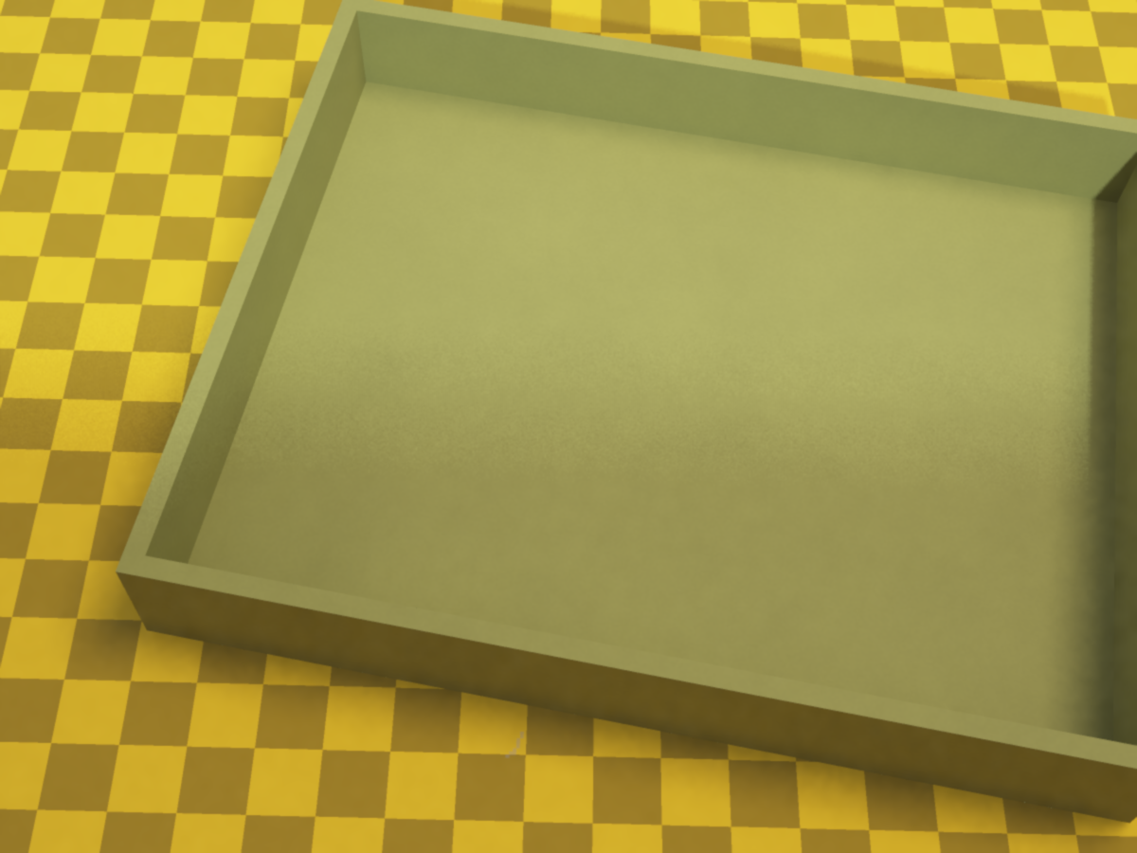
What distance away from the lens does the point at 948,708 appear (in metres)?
0.281

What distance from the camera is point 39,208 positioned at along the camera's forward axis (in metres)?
0.344

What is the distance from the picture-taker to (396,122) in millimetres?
356

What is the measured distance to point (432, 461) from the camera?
0.307 m

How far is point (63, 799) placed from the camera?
0.272 metres

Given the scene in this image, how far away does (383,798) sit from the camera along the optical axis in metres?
0.273

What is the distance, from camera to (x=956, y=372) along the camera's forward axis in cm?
32.1

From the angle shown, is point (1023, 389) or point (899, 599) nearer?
point (899, 599)

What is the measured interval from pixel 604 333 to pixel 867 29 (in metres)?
0.118

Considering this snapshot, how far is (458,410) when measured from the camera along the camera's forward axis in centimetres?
31.4

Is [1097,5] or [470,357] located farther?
[1097,5]

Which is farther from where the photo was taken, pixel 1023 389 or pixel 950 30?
pixel 950 30

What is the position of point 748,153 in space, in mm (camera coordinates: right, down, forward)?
(42, -64, 353)

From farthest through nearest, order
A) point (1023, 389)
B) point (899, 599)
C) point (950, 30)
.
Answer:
1. point (950, 30)
2. point (1023, 389)
3. point (899, 599)

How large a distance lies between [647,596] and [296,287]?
10.5cm

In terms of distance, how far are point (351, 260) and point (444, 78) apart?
54 millimetres

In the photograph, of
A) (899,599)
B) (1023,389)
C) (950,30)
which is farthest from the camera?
(950,30)

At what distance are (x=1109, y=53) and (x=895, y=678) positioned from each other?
7.23 inches

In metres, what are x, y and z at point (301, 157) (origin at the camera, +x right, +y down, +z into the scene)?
(-0.057, -0.057, 0.321)

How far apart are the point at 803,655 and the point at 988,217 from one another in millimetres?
119

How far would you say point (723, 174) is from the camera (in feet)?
1.145

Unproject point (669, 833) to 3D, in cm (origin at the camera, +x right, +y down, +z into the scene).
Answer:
(1.8, 7.3, 27.1)

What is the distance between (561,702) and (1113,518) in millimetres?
118
